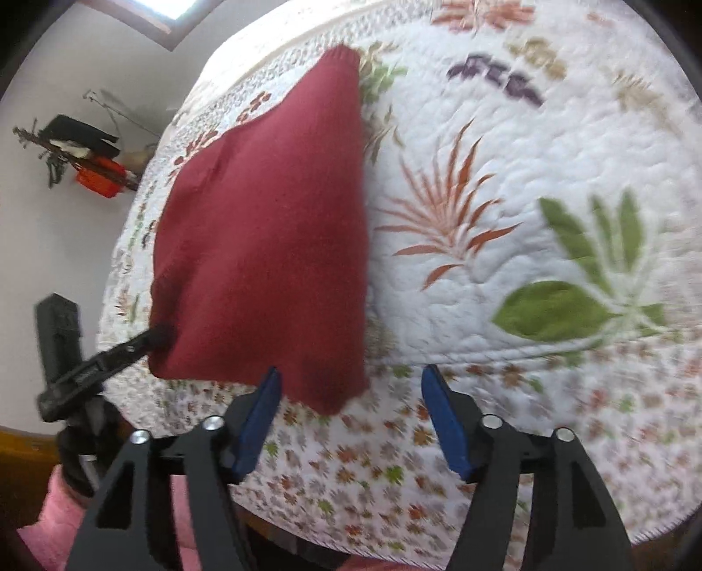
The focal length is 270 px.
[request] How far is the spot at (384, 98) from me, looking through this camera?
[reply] 21.1 cm
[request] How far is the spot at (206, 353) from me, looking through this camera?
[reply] 16.8 cm
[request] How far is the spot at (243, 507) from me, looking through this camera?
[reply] 19.7 cm
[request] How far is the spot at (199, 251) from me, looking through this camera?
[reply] 20.2 cm
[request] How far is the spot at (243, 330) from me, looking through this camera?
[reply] 15.1 cm
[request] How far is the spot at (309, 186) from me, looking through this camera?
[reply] 14.1 cm
